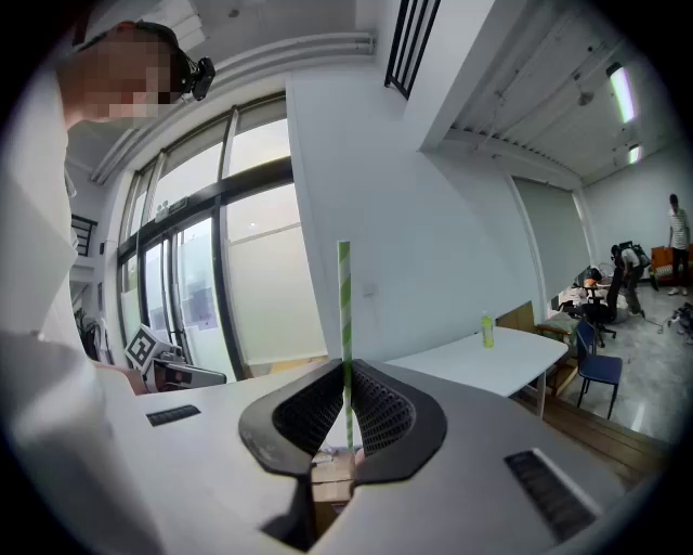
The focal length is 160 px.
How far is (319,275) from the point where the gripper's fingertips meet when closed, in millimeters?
1005

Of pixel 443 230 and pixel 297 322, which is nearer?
pixel 443 230

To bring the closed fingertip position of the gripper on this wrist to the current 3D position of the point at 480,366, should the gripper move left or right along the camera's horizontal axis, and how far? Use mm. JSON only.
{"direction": "right", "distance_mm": 631}

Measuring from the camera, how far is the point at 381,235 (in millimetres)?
1134

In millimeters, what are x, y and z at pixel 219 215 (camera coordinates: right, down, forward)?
(-1323, -630, 1376)

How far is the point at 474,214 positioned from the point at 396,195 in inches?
29.21

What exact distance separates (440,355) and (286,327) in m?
1.212

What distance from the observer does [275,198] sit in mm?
1478

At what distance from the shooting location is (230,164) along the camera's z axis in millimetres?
1473

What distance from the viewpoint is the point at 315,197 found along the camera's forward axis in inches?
45.09

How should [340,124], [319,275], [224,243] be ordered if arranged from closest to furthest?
[319,275] < [340,124] < [224,243]

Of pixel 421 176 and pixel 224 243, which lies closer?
pixel 421 176

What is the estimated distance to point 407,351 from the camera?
1073mm

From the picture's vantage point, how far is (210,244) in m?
1.409

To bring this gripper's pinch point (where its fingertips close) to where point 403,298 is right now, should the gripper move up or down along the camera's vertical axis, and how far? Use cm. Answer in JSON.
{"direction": "down", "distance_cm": 10.3}

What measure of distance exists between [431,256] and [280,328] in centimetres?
138.7

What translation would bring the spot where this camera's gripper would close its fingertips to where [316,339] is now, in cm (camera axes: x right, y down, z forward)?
(-26.3, 50.1, 125.4)

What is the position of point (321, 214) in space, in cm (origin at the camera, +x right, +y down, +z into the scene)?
(-19.3, -45.1, 113.6)

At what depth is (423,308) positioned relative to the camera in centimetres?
110.1

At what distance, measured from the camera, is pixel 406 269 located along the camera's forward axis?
112.0 cm

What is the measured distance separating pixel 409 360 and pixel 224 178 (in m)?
2.411

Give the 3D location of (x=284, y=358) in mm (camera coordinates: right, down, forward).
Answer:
(-577, 745, 1344)

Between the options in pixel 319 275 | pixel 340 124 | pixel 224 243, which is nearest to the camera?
pixel 319 275

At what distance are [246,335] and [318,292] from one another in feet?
3.073

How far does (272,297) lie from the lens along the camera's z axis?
1.393 metres

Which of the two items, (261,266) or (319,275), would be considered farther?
(261,266)

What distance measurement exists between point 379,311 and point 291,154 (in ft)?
4.812
